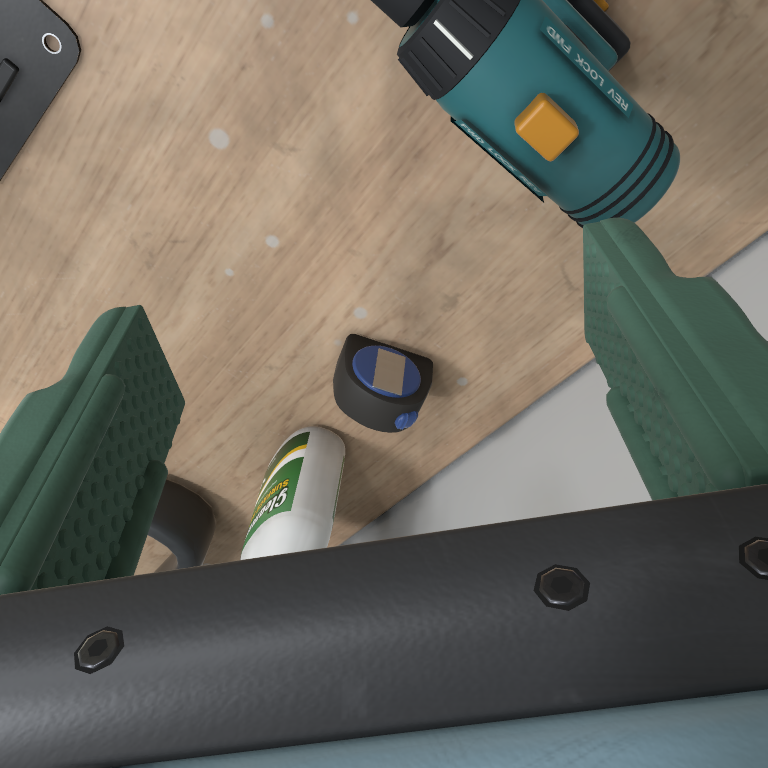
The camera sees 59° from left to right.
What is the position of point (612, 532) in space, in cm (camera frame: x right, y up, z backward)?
(2.1, -1.4, -6.4)

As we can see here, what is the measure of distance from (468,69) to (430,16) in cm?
2.0

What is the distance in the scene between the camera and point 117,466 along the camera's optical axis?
126mm

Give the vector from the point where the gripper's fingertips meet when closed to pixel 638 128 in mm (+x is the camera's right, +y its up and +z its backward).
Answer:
(94, 77, -90)

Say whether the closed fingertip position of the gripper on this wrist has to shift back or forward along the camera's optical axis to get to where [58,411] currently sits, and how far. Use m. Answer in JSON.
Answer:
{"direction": "back", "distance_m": 0.036}

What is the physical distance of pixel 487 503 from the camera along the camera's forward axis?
1.774 ft

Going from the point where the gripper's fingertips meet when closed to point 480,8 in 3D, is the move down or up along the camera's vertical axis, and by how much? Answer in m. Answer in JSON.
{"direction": "up", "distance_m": 0.106}

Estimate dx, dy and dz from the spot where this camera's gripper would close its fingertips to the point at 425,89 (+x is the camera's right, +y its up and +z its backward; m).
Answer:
(0.018, 0.090, -0.089)

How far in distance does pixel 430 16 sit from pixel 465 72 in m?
0.02

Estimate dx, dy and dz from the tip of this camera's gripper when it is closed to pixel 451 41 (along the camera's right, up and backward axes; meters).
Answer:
(0.025, 0.097, -0.069)

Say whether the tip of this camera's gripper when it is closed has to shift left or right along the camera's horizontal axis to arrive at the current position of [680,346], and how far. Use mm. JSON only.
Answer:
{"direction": "right", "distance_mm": 48}

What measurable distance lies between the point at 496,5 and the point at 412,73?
0.04 meters

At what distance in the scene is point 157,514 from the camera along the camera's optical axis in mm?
616

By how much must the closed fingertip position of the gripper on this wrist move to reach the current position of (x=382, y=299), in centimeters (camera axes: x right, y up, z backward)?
(0.2, 4.9, -35.6)

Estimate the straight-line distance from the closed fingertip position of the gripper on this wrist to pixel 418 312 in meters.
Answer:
0.36

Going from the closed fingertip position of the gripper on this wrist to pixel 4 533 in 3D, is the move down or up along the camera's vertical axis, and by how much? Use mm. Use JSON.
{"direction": "down", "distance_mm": 35}

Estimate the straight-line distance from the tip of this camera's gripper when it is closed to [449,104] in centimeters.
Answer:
12.5

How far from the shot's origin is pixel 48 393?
0.12 meters

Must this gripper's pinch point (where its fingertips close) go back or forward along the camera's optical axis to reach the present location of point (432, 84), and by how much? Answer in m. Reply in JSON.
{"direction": "forward", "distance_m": 0.084}

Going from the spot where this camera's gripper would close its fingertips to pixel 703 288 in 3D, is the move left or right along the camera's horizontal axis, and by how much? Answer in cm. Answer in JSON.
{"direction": "right", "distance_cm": 5.6}
